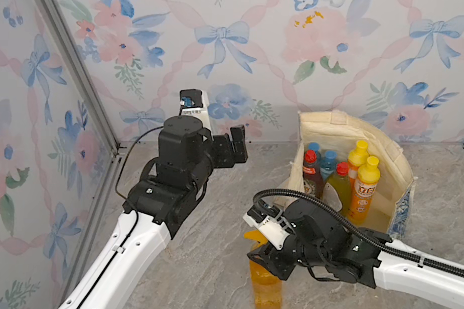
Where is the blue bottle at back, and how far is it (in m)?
(327, 164), 1.007 m
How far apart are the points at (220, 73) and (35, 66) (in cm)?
45.4
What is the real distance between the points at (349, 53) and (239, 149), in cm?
53.4
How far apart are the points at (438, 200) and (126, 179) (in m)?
0.94
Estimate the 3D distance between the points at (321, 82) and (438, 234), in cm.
53.9
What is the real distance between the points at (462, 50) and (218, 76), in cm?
67.5
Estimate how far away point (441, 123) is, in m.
1.22
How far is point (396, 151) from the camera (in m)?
0.84
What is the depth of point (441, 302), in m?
0.51
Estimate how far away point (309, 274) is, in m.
0.69
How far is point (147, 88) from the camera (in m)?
1.11
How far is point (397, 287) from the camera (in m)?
0.54
